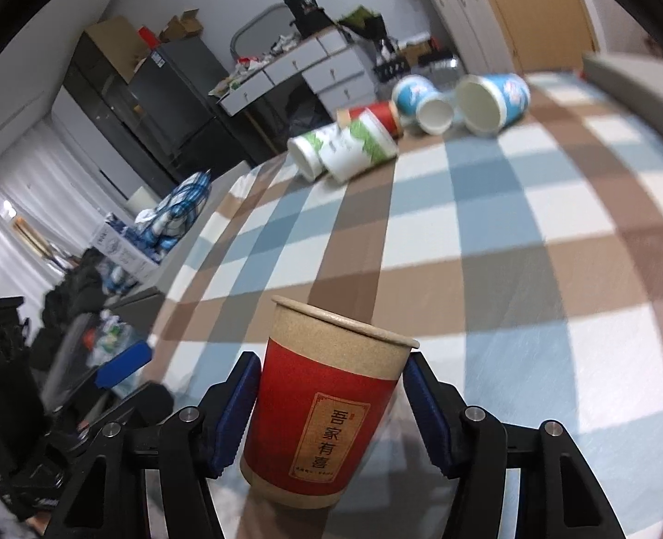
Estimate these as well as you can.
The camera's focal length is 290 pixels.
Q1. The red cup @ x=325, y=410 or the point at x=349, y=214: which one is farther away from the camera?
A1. point at x=349, y=214

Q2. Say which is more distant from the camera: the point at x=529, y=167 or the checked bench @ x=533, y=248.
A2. point at x=529, y=167

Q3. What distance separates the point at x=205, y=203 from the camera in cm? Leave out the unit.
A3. 51.5

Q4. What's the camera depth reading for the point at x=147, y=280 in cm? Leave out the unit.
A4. 42.3

